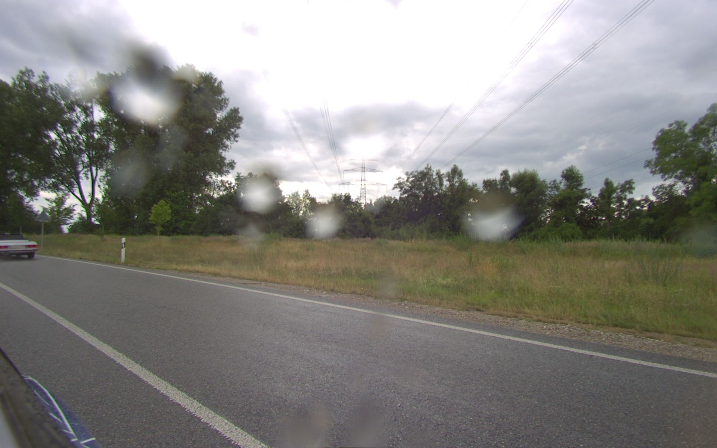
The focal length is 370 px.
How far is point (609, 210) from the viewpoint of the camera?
38770mm

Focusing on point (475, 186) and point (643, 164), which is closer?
point (643, 164)

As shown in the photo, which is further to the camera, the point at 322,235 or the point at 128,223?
the point at 128,223

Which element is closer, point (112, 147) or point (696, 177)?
point (696, 177)

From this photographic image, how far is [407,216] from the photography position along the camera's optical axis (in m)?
49.2

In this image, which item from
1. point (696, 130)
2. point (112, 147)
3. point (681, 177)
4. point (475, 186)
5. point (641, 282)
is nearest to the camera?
point (641, 282)

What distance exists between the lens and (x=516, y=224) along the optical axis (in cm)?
4382

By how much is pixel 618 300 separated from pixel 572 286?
3.51ft

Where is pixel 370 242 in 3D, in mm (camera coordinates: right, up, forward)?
(1691, -1858, 36197)

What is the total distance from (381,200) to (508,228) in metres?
21.6

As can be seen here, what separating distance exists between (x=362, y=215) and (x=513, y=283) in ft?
107

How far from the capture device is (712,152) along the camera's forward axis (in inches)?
1239

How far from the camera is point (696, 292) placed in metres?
8.18

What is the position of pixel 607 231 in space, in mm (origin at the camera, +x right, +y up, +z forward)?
(29420, -1004, 43002)

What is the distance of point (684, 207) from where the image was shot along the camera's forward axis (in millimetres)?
35680

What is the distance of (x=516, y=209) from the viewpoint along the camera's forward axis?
4483 cm

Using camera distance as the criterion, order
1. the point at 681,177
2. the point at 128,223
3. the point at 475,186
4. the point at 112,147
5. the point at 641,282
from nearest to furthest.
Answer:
the point at 641,282 → the point at 681,177 → the point at 475,186 → the point at 128,223 → the point at 112,147

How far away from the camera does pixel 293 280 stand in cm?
1058

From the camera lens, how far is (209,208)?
204ft

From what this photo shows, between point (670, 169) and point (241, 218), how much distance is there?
48950 mm

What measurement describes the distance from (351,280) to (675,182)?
3744cm

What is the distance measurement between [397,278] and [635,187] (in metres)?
42.2

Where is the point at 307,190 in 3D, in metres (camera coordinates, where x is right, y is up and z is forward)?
(-7.01, 4.87, 57.72)
